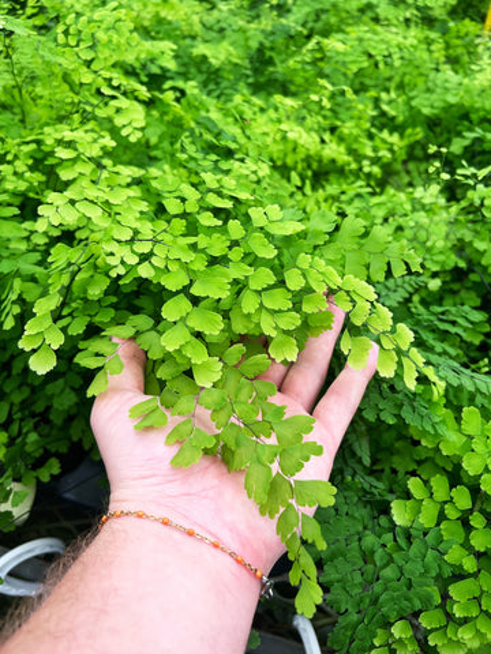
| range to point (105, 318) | 28.0 cm |
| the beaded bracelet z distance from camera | 23.9 cm |
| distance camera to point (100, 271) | 27.9 cm |
